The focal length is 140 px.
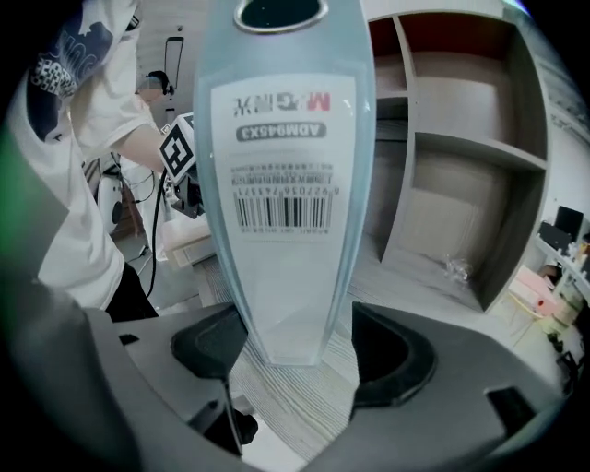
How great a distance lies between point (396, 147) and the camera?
275 mm

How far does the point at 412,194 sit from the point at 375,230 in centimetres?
15.1

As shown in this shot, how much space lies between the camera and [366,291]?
22.1 centimetres

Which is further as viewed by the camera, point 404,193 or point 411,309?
point 404,193

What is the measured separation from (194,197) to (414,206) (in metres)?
0.463

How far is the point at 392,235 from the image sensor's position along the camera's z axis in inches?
9.83

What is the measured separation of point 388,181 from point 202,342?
448mm

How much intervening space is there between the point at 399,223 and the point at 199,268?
422 mm

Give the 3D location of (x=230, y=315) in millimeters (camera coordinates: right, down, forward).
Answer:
(-38, 46, 68)

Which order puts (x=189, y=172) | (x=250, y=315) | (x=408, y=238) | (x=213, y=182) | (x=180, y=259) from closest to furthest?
(x=213, y=182), (x=250, y=315), (x=189, y=172), (x=180, y=259), (x=408, y=238)

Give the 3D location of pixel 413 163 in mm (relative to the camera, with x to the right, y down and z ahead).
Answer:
(214, -131, 198)

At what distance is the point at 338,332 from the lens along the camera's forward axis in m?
0.159

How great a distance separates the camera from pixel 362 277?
255 millimetres

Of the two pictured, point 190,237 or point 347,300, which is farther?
point 190,237

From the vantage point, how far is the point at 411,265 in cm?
26.9

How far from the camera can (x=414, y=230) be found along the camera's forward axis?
0.308 metres

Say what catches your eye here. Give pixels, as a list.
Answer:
- blue box (286, 183)

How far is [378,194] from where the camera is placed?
14.28 inches
